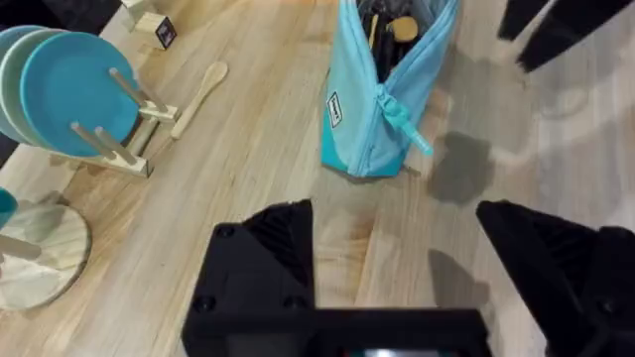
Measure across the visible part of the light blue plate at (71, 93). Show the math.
Physical span ≈ 10.8 cm
Opposite edges: (28, 122), (128, 64)
Apparent span = √((128 - 28)² + (122 - 64)²) = 116 px
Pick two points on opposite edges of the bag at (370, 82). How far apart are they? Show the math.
Physical span ≈ 9.7 cm
Opposite edges: (328, 76), (430, 92)
Apparent span = √((430 - 328)² + (92 - 76)²) = 103 px
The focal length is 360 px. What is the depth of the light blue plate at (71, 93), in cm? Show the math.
Depth = focal length · physical span / apparent span = 360 · 10.8 / 116 = 33.5 cm
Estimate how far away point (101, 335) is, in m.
0.313
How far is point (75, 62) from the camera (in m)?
0.327
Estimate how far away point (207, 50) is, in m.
0.450
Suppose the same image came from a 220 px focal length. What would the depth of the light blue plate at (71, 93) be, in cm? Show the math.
Depth = focal length · physical span / apparent span = 220 · 10.8 / 116 = 20.5 cm
